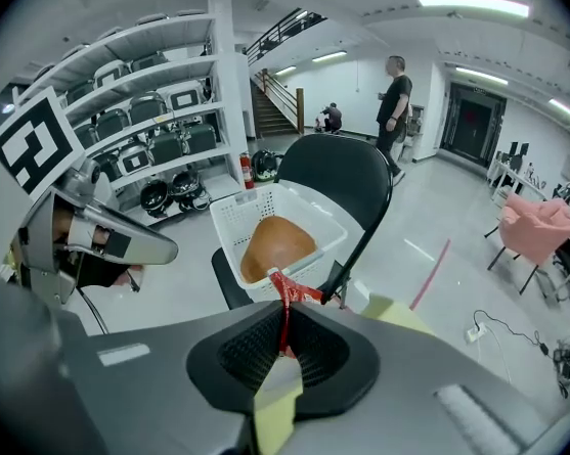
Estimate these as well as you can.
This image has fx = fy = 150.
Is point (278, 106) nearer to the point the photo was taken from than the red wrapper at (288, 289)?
No
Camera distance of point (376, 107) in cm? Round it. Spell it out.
Two hundred ninety centimetres
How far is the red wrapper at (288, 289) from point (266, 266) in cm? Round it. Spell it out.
Forty-two centimetres
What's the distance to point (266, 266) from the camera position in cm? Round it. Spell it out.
Fifty-two centimetres
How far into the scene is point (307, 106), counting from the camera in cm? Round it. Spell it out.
Four hundred fifty-nine centimetres
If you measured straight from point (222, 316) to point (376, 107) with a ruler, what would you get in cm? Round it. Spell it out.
Four hundred seventy-one centimetres
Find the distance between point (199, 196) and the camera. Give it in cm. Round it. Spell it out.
One hundred forty-five centimetres
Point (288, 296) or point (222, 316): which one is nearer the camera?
Point (222, 316)
